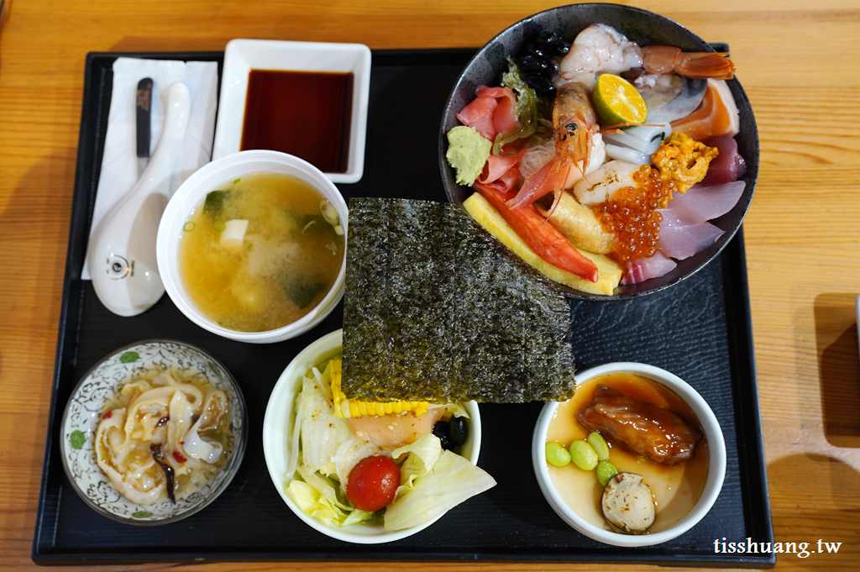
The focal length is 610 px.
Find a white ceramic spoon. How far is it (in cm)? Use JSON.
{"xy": [139, 221], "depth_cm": 36.6}
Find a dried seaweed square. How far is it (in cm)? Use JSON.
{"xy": [446, 312], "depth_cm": 30.5}
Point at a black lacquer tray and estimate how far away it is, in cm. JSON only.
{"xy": [476, 524], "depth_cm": 34.1}
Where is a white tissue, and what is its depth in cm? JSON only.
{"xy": [128, 127], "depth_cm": 39.4}
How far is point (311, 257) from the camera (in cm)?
35.5
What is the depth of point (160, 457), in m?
0.330
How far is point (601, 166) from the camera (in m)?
0.334
